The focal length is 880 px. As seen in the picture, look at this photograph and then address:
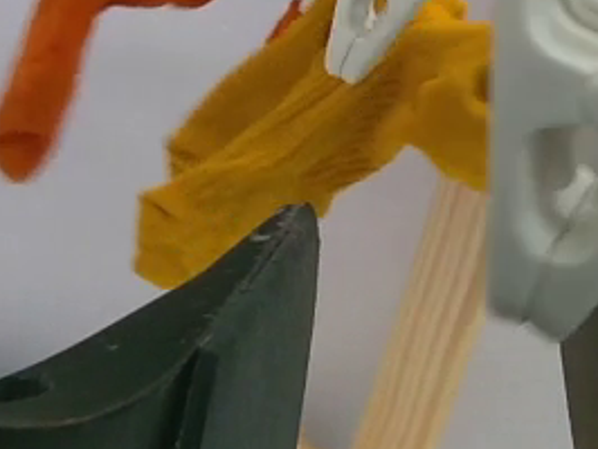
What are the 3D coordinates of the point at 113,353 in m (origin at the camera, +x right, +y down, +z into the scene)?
(-0.017, 0.012, 0.089)

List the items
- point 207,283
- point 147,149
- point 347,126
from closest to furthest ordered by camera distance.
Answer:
point 207,283 < point 347,126 < point 147,149

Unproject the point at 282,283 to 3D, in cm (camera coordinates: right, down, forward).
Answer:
(-0.2, 0.8, 11.8)

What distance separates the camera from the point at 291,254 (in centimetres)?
12.6

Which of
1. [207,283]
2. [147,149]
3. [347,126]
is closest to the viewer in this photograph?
[207,283]

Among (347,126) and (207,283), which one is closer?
(207,283)

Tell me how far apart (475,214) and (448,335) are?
75 millimetres

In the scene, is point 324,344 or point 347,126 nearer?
point 347,126

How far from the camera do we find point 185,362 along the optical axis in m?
0.085

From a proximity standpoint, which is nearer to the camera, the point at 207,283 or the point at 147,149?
the point at 207,283

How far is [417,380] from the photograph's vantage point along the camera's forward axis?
20.24 inches

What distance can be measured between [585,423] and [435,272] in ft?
1.234

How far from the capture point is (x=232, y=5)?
56.9cm

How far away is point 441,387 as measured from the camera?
506 millimetres

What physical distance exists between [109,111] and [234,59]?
0.099m

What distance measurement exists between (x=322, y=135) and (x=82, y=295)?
0.461m

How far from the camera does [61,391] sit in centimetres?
7.6

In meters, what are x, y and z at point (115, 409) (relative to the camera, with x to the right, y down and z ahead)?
(-0.013, 0.013, 0.068)

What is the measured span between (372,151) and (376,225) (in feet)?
1.131

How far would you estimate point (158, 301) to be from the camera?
10.5cm

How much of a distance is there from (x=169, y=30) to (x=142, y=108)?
5.9 cm

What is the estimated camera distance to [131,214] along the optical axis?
64.5 cm

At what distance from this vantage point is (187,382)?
0.081 meters
